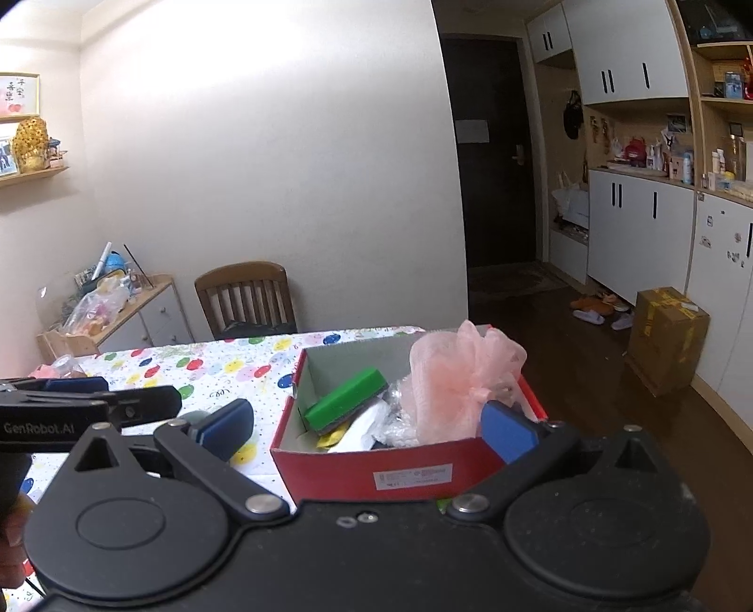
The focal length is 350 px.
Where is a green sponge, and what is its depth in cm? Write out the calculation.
Position in the image: (346, 400)
Edge pixels: (307, 429), (381, 374)
Span in pixels = √((381 - 307)² + (429 - 374)²) = 92 px
True span ≈ 11.1 cm
Depth = focal length × true span / span in pixels = 350 × 11.1 / 92 = 42.2 cm
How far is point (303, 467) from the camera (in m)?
0.312
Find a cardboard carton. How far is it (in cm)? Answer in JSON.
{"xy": [668, 339], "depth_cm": 114.4}
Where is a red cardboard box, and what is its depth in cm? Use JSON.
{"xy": [329, 465], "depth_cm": 30.8}
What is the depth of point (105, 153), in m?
1.090
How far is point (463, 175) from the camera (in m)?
2.644
